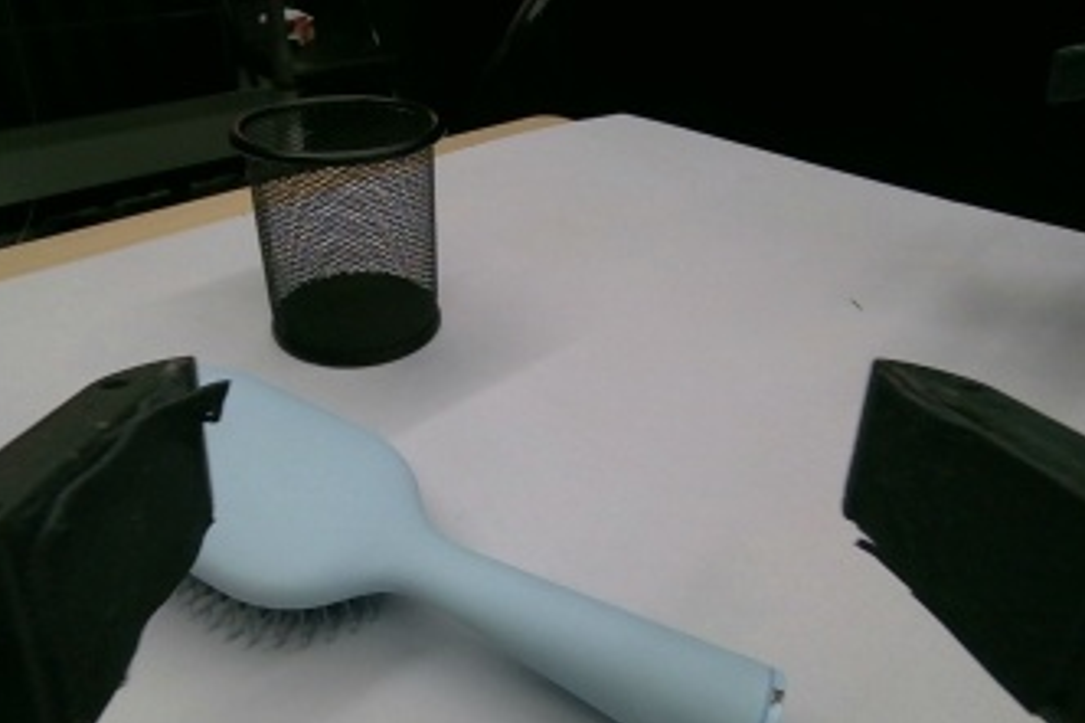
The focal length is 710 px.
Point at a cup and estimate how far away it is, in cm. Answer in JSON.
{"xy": [348, 227], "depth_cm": 28.7}
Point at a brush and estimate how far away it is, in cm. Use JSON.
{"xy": [348, 521], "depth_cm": 20.2}
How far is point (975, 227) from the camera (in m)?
0.470
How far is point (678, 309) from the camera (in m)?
0.376
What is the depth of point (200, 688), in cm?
19.8
